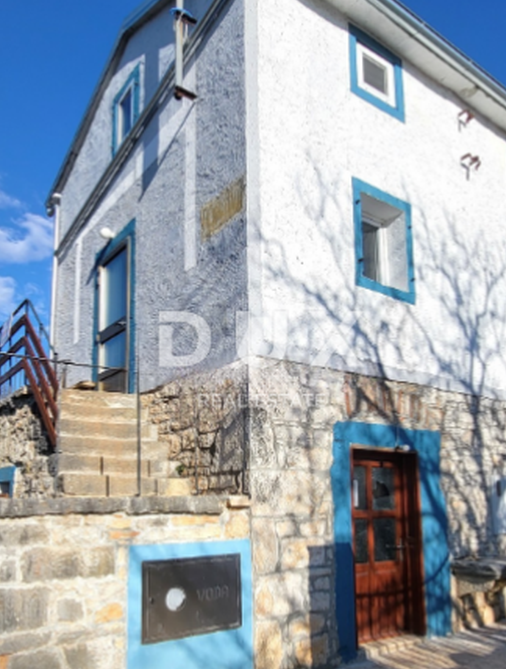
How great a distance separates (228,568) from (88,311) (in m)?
5.27

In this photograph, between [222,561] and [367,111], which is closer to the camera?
[222,561]

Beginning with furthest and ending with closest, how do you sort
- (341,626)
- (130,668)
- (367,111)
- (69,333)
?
(69,333), (367,111), (341,626), (130,668)

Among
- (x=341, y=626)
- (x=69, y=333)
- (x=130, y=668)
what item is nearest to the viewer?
(x=130, y=668)

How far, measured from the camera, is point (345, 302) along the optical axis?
6196 mm

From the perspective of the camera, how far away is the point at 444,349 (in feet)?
23.6

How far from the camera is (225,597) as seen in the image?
4.65m

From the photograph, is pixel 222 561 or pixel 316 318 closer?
pixel 222 561

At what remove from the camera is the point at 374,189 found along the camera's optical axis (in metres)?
6.80

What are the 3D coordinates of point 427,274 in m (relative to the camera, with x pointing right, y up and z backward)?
(1.95, 0.67, -7.20)

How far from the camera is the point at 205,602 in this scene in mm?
4524

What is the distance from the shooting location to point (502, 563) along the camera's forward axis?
6401 millimetres

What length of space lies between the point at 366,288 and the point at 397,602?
3110 millimetres

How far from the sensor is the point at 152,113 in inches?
313

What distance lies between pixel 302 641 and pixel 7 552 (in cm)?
250

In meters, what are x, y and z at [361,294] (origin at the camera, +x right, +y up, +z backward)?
(1.07, 0.39, -6.36)

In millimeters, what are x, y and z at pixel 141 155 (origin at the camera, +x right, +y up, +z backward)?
(-1387, 2219, -8123)

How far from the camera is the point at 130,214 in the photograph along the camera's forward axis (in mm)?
8173

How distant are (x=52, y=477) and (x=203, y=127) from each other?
3758mm

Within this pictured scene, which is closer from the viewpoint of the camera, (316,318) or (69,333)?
(316,318)

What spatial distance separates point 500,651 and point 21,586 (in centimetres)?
441

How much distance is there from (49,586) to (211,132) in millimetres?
4496

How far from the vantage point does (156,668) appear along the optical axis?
423cm
